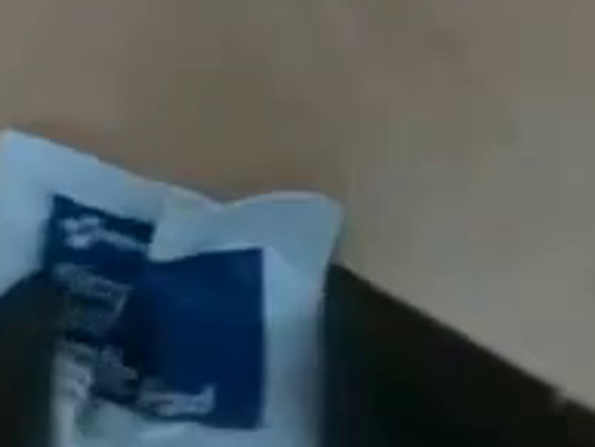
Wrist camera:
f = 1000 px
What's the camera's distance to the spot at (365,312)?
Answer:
around 0.096 m
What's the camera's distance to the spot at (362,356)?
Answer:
around 0.091 m
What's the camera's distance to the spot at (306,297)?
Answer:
around 0.113 m
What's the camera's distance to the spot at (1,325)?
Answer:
around 0.087 m
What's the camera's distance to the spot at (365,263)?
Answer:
around 0.114 m
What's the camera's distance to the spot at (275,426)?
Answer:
around 0.122 m
